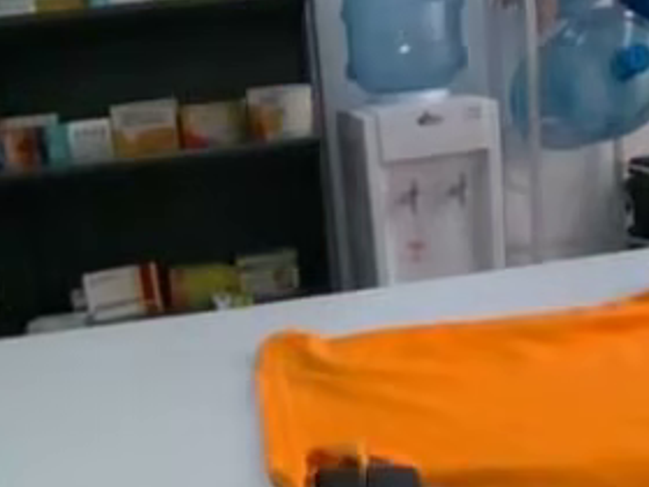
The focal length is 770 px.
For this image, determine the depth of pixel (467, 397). 0.46 metres
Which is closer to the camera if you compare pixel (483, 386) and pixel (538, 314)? pixel (483, 386)
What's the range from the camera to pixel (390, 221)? 1.62 metres
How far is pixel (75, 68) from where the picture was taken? 1.80 metres
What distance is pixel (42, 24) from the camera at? 1.61 metres
